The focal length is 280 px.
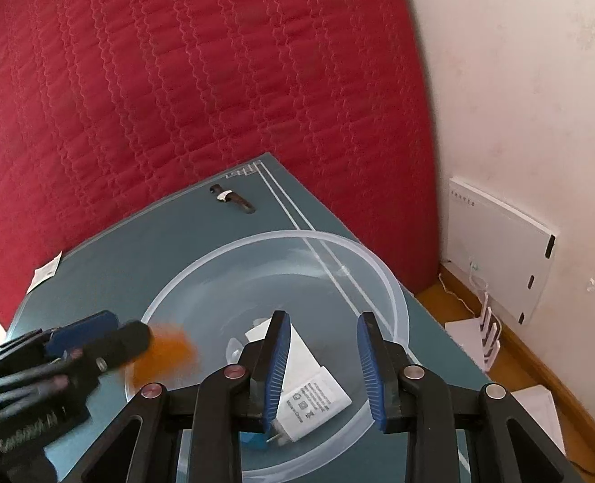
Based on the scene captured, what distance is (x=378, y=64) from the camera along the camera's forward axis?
60.3cm

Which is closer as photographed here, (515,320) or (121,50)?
(121,50)

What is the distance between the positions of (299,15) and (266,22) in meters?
0.080

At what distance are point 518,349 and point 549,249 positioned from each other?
0.400m

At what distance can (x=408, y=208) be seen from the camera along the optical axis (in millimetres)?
841

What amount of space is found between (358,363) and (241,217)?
0.289m

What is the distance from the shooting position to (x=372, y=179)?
0.758 m

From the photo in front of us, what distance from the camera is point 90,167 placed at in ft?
1.743

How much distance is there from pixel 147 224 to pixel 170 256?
192mm

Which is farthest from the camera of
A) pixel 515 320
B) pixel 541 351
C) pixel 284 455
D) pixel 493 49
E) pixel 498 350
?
pixel 498 350

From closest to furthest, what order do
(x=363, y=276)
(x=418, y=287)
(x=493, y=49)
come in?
(x=363, y=276)
(x=493, y=49)
(x=418, y=287)

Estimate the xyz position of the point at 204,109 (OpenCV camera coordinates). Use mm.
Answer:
(-217, -300, 561)

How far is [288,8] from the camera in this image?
0.483 meters

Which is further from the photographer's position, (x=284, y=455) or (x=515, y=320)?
(x=515, y=320)

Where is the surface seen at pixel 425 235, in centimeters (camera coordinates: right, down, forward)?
(45.6, -2.4, 92.2)

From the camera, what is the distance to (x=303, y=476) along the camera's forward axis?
0.124 m

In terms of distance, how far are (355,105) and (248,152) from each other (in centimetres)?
29.5

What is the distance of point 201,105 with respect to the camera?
555 millimetres

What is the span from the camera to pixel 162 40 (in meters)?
0.452

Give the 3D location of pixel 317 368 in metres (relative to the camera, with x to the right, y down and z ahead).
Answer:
(0.011, 0.076, 0.154)

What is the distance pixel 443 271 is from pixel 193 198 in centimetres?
94.9

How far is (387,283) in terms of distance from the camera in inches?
7.47

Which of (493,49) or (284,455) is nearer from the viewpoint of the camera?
(284,455)
